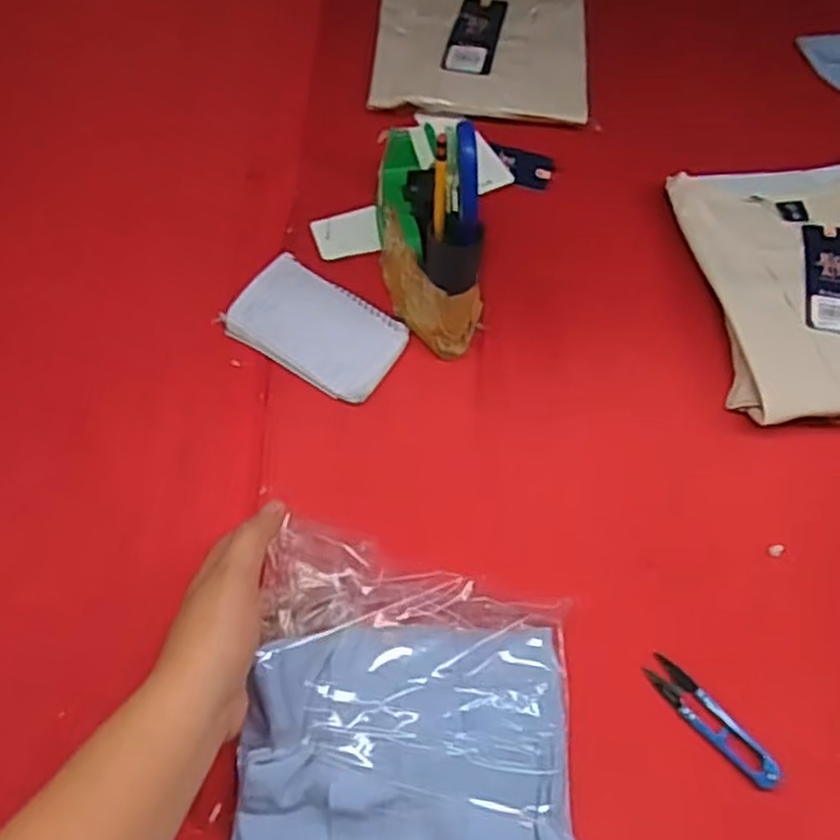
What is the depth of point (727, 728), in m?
0.518
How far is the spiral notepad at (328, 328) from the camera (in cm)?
64.4
